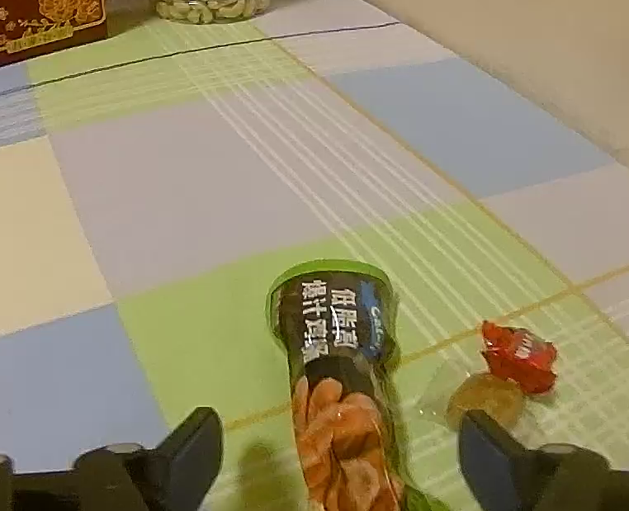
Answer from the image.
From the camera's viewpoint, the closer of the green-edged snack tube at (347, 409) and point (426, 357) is the green-edged snack tube at (347, 409).
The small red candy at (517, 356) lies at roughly 7.7 inches from the camera.
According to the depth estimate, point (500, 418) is 7.4 inches from the camera.
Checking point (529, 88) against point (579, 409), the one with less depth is point (579, 409).
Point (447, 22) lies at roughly 17.3 inches from the camera.
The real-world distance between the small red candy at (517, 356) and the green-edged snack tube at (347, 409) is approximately 2.5 inches.
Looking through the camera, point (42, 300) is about 9.0 inches away.
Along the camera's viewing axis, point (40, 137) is 12.5 inches out.
